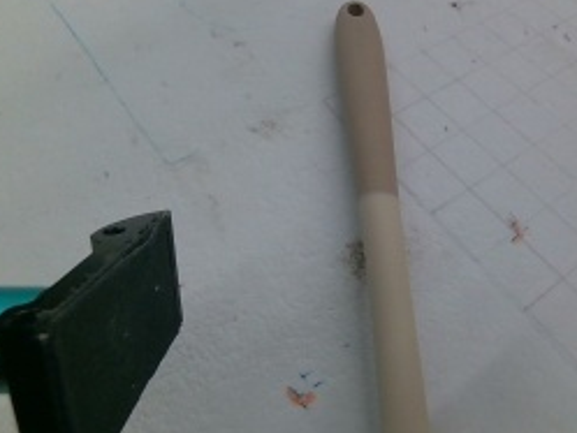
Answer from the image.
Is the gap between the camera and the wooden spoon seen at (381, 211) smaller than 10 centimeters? no
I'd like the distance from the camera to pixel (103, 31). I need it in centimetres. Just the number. 25.1
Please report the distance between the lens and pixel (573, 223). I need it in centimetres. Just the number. 18.0
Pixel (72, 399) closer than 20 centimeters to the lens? yes
